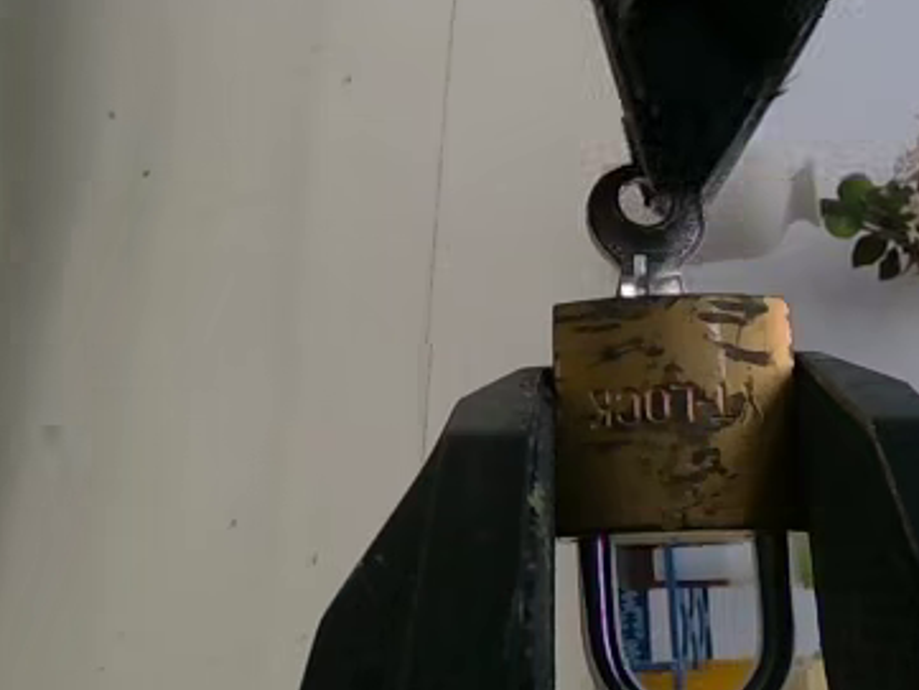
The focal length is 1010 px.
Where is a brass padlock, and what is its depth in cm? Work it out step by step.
Pixel: (673, 380)
Opposite edges: (671, 295), (677, 530)
Span in pixels = sqrt((677 - 671)^2 + (530 - 295)^2) = 235 px
Actual span: about 2.3 cm
Distance from the camera = focal length * actual span / span in pixels = 1010 * 2.3 / 235 = 9.9 cm
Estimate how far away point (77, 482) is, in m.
0.167
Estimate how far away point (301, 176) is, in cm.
25.3
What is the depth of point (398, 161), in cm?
31.5
